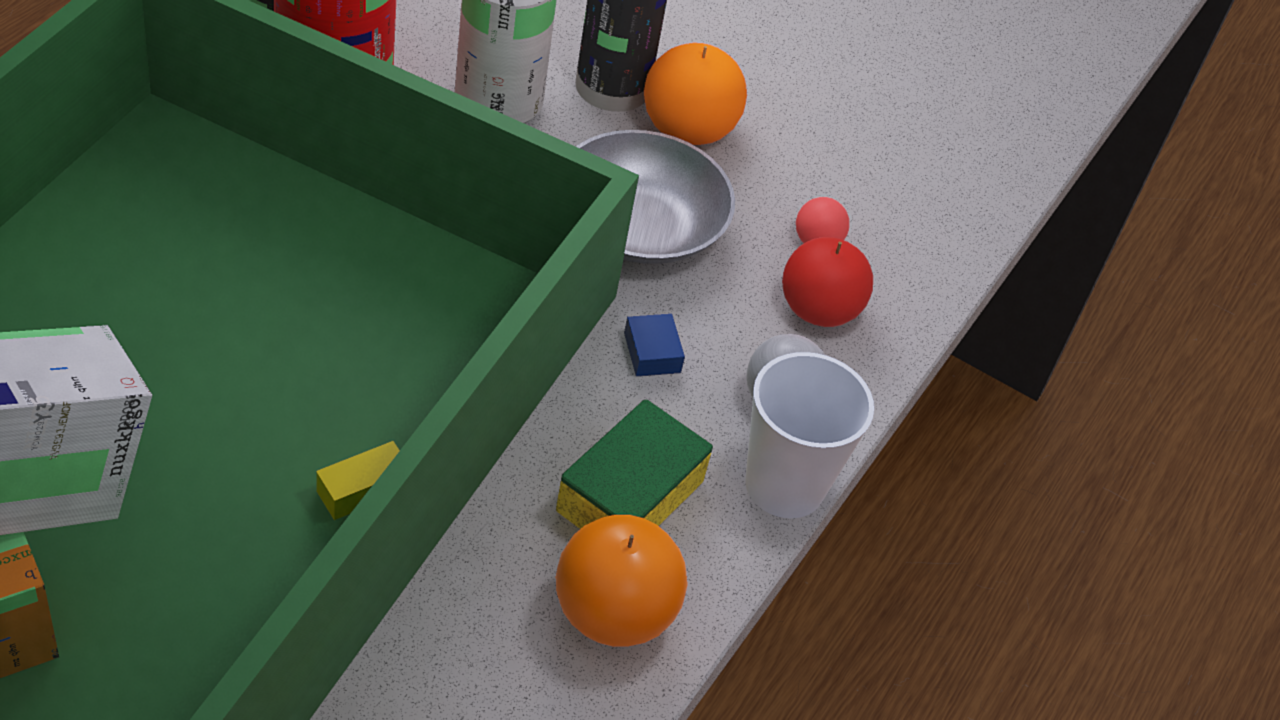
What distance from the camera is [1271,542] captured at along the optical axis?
7.063 feet

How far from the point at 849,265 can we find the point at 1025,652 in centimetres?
91.0

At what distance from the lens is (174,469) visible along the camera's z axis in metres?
1.109

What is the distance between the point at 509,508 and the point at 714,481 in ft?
0.452

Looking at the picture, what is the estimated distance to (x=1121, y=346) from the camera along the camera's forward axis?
2334mm

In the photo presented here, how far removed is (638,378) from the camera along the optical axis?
121.4cm

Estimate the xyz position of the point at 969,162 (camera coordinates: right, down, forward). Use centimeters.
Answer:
(26.2, -15.7, 140.8)

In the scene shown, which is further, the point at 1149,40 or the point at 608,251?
the point at 1149,40

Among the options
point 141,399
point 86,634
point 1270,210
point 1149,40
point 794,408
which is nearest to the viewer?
point 141,399

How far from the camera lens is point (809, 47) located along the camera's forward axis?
1.474m

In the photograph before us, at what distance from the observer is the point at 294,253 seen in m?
1.241

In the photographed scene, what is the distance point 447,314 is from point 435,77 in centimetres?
25.0

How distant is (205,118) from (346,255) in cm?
17.1

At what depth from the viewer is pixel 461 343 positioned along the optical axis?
3.966ft

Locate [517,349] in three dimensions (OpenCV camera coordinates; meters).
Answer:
(-0.075, -0.006, 1.080)

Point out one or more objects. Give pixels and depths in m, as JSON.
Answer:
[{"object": "ball", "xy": [822, 220], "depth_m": 1.290}, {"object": "sponge", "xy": [635, 469], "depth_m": 1.114}]

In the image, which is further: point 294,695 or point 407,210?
point 407,210

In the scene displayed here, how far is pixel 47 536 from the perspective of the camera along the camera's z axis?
1065 mm
